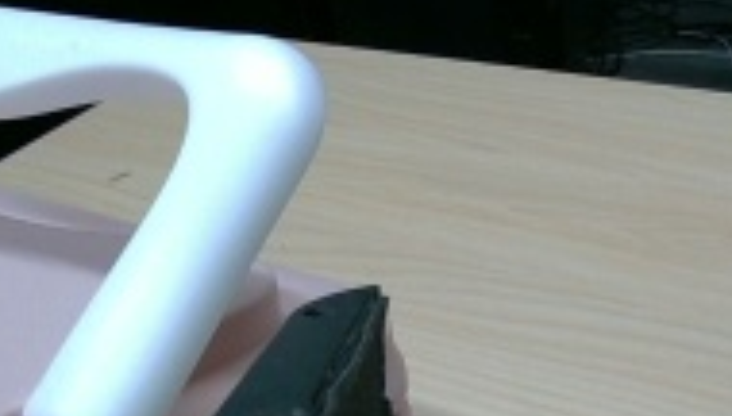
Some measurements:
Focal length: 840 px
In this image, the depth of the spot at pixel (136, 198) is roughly 0.56 metres.
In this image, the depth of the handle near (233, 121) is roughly 0.17 metres.
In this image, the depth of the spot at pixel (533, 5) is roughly 1.97 metres.
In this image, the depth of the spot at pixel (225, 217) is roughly 0.16 metres.
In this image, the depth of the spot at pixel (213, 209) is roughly 0.16 metres.
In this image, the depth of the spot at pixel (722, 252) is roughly 0.40 metres.
